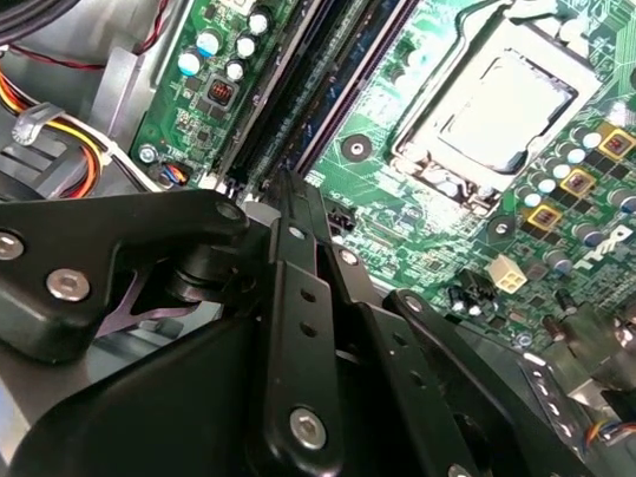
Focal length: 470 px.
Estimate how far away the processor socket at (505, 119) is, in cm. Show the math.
Actual size: about 5.3 cm
Edge pixels: (433, 76), (549, 145)
Size in pixels = sqrt((549 - 433)^2 + (145 - 76)^2) = 135 px
Distance = focal length * actual size / size in pixels = 470 * 5.3 / 135 = 18.5 cm
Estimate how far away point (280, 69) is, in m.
0.153
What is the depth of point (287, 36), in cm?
15.3
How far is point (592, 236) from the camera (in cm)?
19.8
